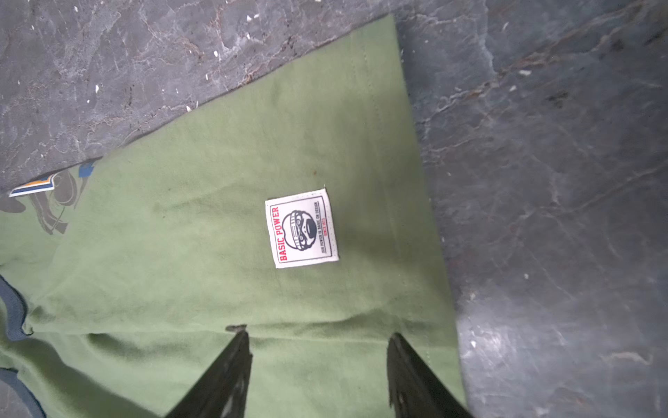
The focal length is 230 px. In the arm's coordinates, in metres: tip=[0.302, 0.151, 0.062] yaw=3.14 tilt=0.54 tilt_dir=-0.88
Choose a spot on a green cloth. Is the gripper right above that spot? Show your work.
Green cloth: at (158, 270)
Where the gripper would land: (348, 293)
Error right in the image ~ -0.142 m
Error up in the image ~ 0.003 m
Image right, in the arm's axes = (cos(yaw), sin(yaw)) = (cos(3.14), sin(3.14)) = (-1.000, 0.002)
Image up, in the arm's axes = (-sin(yaw), cos(yaw)) = (-0.002, -1.000)
Move = error right * image right + error up * image up = -0.142 * (-1.000, 0.002) + 0.003 * (-0.002, -1.000) = (0.142, -0.003) m
Goal = tip + move = (0.302, 0.151) + (0.142, -0.003) = (0.444, 0.148) m
Length of the move = sqrt(0.142**2 + (-0.003)**2) = 0.142 m
Lined up (within 0.02 m)? 0.142 >= 0.02, so no
